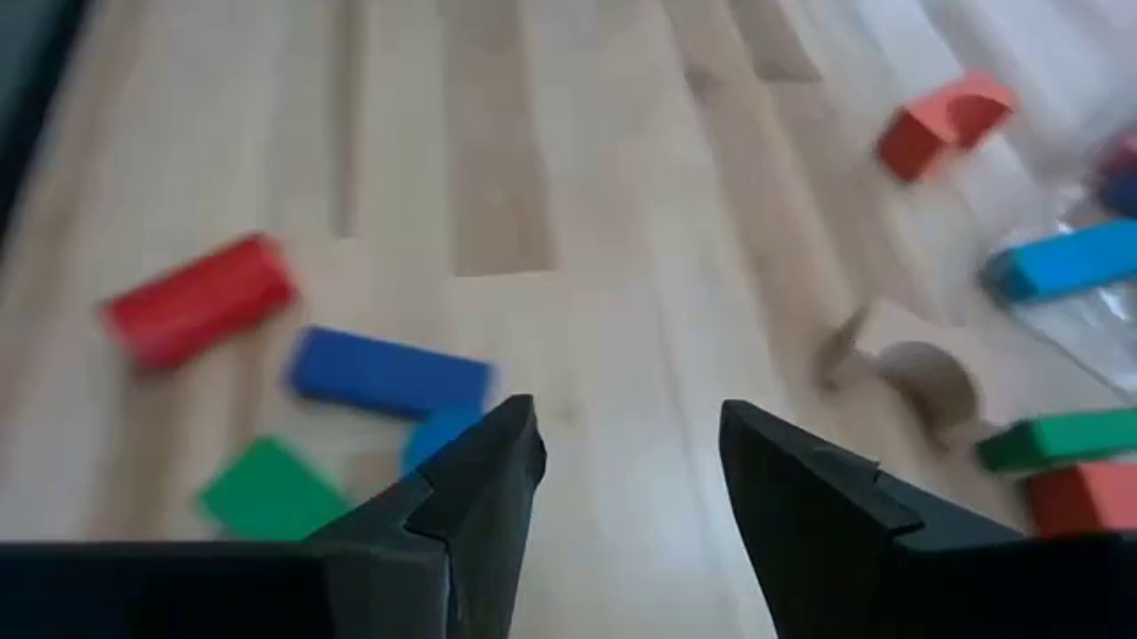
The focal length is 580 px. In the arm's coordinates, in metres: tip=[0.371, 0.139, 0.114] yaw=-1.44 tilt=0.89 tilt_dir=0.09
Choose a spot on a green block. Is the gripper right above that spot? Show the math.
Green block: pixel (1052, 441)
Where the gripper would land: (592, 535)
Offset right in the image ≈ 0.166 m
Offset up in the image ≈ 0.030 m
Image right, in the arm's axes = (cos(yaw), sin(yaw)) = (cos(-1.44), sin(-1.44)) = (0.130, -0.991)
Image up, in the arm's axes = (-sin(yaw), cos(yaw)) = (0.991, 0.130)
Move = offset right * image right + offset up * image up = 0.166 * (0.130, -0.991) + 0.030 * (0.991, 0.130) = (0.051, -0.161) m
Goal = tip + move = (0.371, 0.139) + (0.051, -0.161) = (0.422, -0.022) m
Length of the move = sqrt(0.051^2 + (-0.161)^2) = 0.169 m
Lined up (within 0.02 m)? 0.169 >= 0.02, so no
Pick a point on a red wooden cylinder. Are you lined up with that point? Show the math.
Red wooden cylinder: pixel (215, 295)
Where the gripper would land: (592, 535)
Offset right in the image ≈ -0.142 m
Offset up in the image ≈ 0.076 m
Image right, in the arm's axes = (cos(yaw), sin(yaw)) = (cos(-1.44), sin(-1.44)) = (0.130, -0.991)
Image up, in the arm's axes = (-sin(yaw), cos(yaw)) = (0.991, 0.130)
Move = offset right * image right + offset up * image up = -0.142 * (0.130, -0.991) + 0.076 * (0.991, 0.130) = (0.057, 0.151) m
Goal = tip + move = (0.371, 0.139) + (0.057, 0.151) = (0.428, 0.290) m
Length of the move = sqrt(0.057^2 + 0.151^2) = 0.161 m
Lined up (within 0.02 m)? 0.161 >= 0.02, so no
